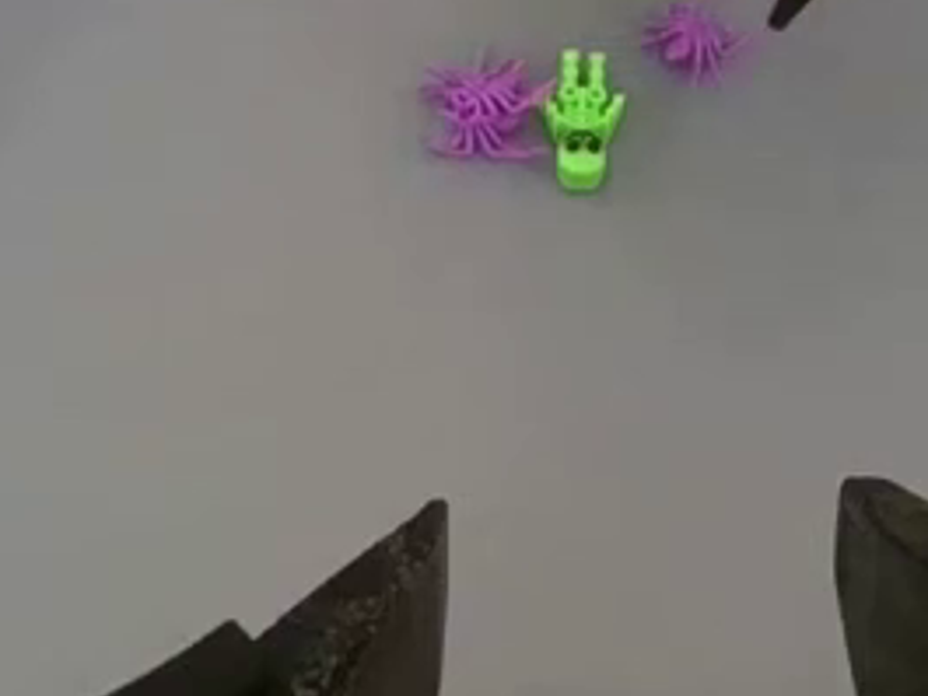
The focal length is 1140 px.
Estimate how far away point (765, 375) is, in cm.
25.4
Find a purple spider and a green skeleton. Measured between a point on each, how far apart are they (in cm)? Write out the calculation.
Purple spider: pixel (481, 96), depth ~ 26.8 cm
Green skeleton: pixel (583, 103), depth ~ 26.6 cm
Offset across the image ~ 2.4 cm
Depth offset = 26.8 - 26.6 = 0.2 cm
Total distance = sqrt(offset across the image**2 + depth offset**2) = sqrt(2.4**2 + 0.2**2) = 2.4 cm
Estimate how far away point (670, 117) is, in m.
0.28
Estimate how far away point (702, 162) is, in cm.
27.4
